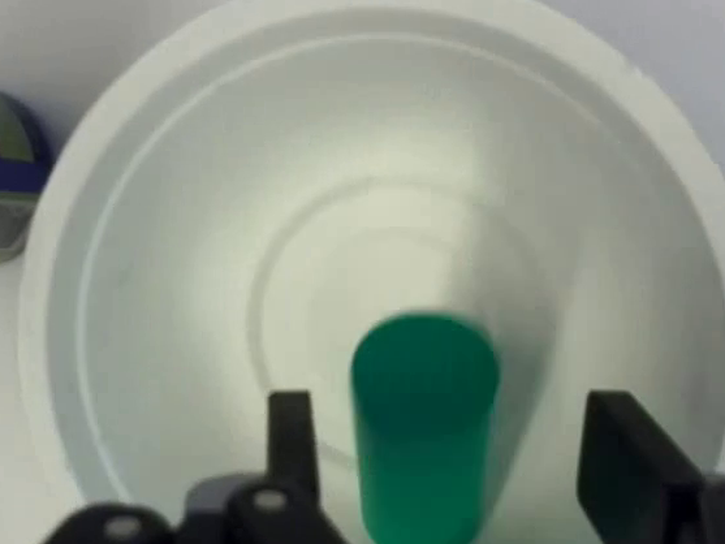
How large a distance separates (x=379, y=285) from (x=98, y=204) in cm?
7.5

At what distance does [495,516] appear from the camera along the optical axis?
232 mm

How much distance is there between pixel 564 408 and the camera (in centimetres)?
23.3

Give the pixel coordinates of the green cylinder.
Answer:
(424,457)

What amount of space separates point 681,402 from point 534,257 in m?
0.049

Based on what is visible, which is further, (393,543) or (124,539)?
(393,543)

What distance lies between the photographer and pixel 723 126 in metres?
0.245

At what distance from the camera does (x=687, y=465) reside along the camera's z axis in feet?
0.457

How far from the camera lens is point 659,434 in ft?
0.490

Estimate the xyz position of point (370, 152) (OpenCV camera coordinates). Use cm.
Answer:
(0.1, -2.9, 23.6)

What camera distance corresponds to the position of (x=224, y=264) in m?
0.240

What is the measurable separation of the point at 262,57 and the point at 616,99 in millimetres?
72

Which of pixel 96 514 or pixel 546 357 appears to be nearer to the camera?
pixel 96 514

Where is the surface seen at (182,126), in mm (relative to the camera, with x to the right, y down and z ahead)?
(-40, -32, 212)

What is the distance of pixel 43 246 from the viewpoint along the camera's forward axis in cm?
20.5

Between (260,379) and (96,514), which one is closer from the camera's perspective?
(96,514)

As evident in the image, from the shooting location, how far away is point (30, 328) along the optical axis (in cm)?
20.7

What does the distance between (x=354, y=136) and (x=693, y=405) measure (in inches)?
3.81
